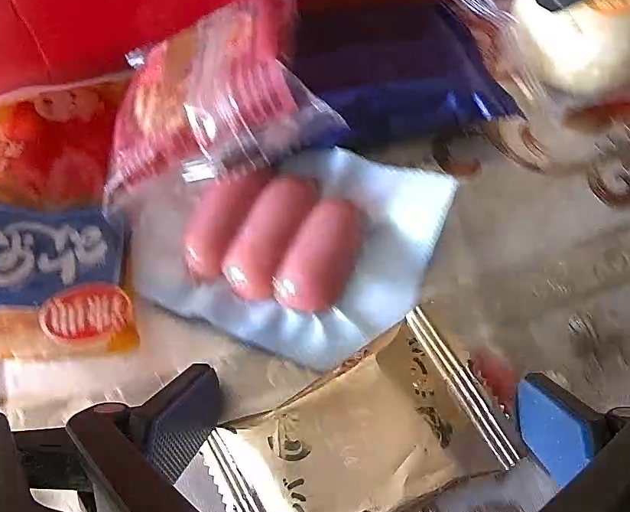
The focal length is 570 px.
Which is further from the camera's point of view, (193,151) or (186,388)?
(193,151)

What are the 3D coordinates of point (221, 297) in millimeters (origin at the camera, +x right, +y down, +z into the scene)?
(-28, 12, 166)

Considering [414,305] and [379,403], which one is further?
[414,305]

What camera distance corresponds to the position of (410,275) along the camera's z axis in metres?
0.165

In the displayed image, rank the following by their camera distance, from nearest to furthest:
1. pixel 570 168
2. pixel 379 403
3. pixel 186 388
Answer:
pixel 186 388 < pixel 379 403 < pixel 570 168

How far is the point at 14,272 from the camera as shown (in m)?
0.151

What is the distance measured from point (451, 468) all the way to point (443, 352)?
31 millimetres

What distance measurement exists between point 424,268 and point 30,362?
0.420 feet

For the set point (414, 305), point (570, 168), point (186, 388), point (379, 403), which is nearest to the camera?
point (186, 388)

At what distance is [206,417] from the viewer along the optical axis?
125mm

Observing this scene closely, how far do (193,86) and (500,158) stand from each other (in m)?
0.106

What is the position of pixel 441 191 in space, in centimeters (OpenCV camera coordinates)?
(3.8, -1.9, 16.9)

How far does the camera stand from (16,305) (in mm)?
147

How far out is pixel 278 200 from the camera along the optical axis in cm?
17.1

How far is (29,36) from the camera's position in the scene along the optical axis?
19.1cm

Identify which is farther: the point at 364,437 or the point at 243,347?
the point at 243,347

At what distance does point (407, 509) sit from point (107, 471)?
0.282ft

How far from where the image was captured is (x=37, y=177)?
0.557 ft

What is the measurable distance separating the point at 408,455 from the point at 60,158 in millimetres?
143

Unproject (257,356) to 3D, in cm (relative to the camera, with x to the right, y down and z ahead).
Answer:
(-1.7, 2.9, 16.4)

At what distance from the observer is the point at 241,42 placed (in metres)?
0.164

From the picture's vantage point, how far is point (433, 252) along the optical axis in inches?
6.96

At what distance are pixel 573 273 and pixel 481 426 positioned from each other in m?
0.064
